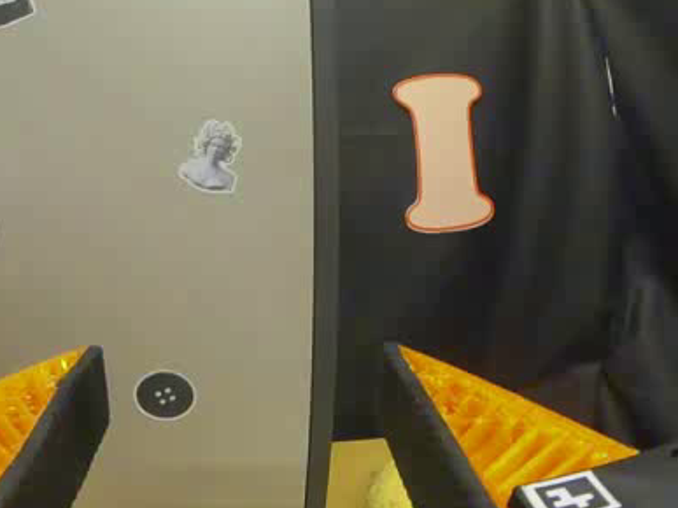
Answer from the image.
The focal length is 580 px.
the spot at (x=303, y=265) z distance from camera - 0.36 m
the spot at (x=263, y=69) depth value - 0.33 m
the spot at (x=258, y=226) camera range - 0.35 m
